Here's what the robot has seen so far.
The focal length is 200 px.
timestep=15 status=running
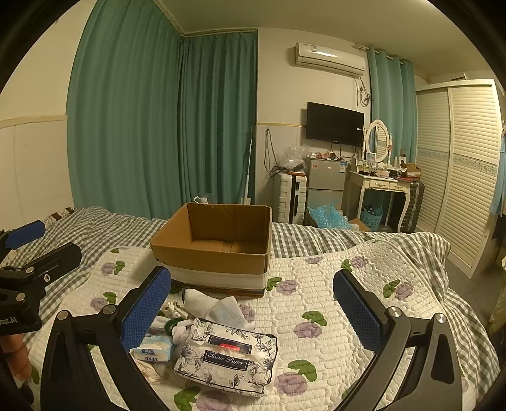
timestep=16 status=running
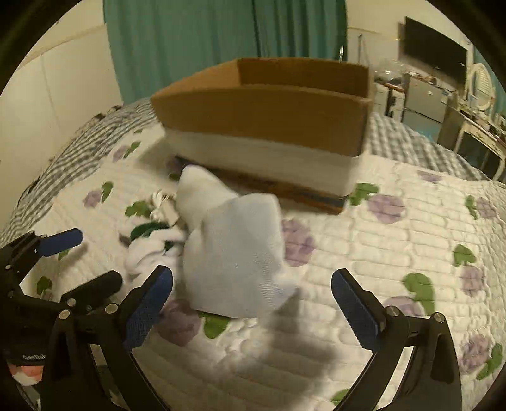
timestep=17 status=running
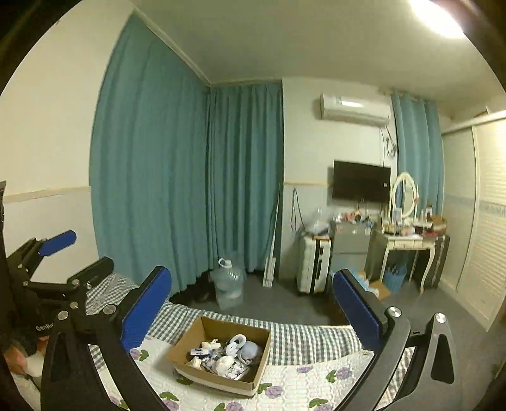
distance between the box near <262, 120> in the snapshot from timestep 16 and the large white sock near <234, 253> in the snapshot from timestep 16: 9 centimetres
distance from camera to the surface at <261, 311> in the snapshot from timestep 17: 159 centimetres
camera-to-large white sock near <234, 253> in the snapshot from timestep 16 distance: 10 centimetres
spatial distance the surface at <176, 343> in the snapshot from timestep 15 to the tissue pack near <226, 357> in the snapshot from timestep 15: 10 centimetres
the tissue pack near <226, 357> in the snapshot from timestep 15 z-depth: 17 centimetres
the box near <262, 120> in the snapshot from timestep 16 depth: 13 centimetres
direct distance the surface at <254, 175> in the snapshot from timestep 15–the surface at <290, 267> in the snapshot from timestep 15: 180 centimetres
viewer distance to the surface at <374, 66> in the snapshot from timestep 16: 110 centimetres
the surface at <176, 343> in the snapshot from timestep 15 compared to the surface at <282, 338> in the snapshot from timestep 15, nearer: the surface at <176, 343> in the snapshot from timestep 15
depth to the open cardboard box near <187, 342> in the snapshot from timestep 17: 41 centimetres
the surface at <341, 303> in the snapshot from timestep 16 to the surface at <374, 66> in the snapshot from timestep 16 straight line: 196 centimetres
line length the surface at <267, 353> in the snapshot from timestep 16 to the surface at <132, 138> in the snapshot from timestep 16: 40 centimetres
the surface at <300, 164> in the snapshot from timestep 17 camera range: 202 centimetres
